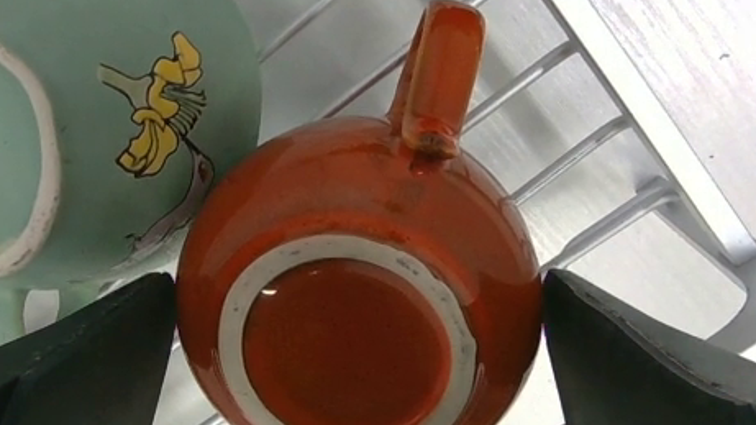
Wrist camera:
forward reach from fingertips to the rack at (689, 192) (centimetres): 1.3
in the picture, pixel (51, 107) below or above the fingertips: above
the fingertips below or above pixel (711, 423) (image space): above
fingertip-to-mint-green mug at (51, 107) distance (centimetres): 7.5
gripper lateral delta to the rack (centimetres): right by 7.4
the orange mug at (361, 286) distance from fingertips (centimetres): 3.7
